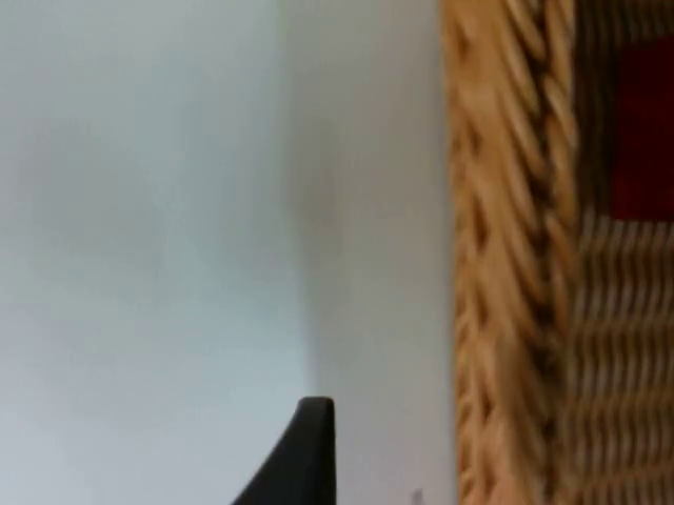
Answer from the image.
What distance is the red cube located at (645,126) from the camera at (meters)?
0.18 m.
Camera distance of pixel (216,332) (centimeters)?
17 cm.
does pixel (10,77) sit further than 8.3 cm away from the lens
Yes.
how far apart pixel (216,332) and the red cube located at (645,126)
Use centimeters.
13 cm.
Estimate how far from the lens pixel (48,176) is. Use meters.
0.15 m.
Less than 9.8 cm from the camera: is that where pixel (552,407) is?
No.
